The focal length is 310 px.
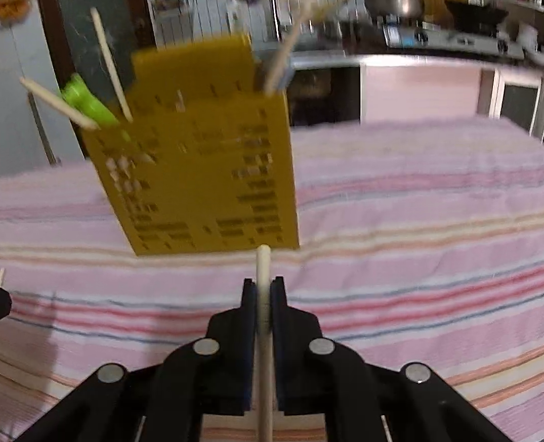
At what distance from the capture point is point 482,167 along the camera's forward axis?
12.14 inches

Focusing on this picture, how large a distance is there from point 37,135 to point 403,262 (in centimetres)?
198.5

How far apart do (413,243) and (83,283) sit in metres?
0.29

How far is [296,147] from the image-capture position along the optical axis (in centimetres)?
37.5

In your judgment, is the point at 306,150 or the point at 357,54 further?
the point at 357,54

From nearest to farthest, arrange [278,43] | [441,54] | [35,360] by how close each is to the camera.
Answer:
[35,360] → [441,54] → [278,43]

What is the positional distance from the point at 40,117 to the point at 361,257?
1973mm

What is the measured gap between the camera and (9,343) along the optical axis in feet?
0.61

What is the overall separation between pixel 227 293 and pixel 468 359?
0.583ft

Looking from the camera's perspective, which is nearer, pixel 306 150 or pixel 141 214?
pixel 141 214

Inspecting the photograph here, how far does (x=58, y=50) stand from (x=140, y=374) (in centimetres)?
185.0

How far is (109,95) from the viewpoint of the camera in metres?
1.43

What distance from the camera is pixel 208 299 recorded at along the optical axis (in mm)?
224

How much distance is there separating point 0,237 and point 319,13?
56.23 inches

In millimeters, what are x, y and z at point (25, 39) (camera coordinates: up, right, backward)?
(995, -1370, -1100)

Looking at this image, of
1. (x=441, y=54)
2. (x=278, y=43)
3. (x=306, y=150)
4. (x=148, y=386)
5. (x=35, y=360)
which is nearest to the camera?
(x=148, y=386)

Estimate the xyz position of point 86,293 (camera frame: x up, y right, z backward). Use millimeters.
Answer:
(-65, -160, -233)

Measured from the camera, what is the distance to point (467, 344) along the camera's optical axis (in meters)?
0.17

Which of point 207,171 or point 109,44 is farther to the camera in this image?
point 109,44

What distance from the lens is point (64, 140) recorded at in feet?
5.06

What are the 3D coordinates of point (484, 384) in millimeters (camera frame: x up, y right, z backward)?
(-104, 133, -141)

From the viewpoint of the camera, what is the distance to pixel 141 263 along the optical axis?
0.26 metres

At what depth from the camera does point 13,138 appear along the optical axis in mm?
1209
